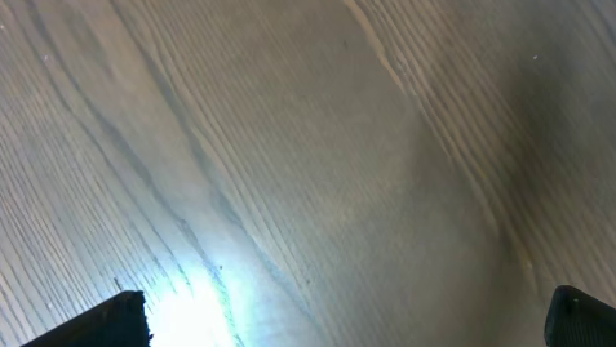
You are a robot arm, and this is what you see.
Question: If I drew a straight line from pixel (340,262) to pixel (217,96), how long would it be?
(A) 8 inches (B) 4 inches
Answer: (A)

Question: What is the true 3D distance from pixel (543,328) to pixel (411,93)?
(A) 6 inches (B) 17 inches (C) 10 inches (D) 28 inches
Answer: (C)

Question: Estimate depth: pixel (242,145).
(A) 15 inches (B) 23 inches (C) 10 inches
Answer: (A)

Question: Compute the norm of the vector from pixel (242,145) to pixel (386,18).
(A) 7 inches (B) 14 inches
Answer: (A)

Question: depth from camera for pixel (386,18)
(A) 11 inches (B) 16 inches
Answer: (B)

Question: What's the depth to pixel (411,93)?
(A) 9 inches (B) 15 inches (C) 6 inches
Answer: (B)

